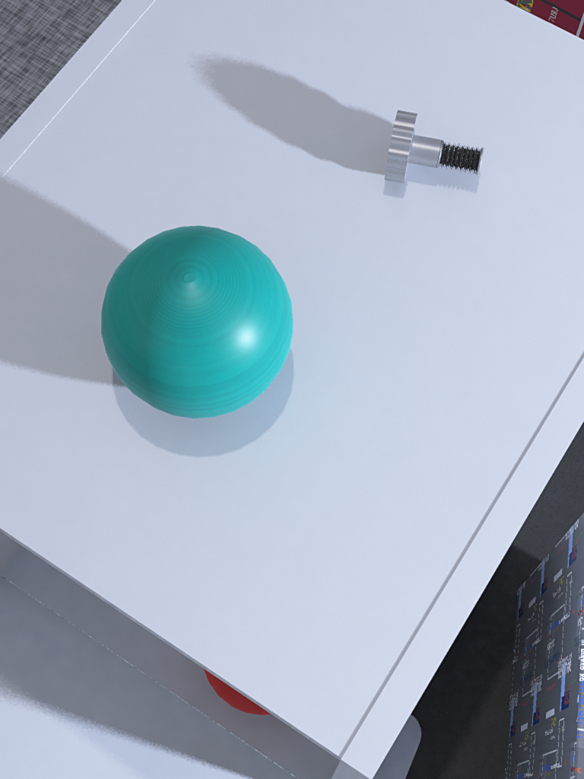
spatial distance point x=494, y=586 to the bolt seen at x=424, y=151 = 0.364 meters
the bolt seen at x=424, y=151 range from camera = 0.467 meters
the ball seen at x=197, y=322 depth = 0.386 meters
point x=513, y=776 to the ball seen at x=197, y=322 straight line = 0.408 meters
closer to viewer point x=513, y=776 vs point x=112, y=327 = Point x=112, y=327
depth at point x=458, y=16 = 0.516 meters
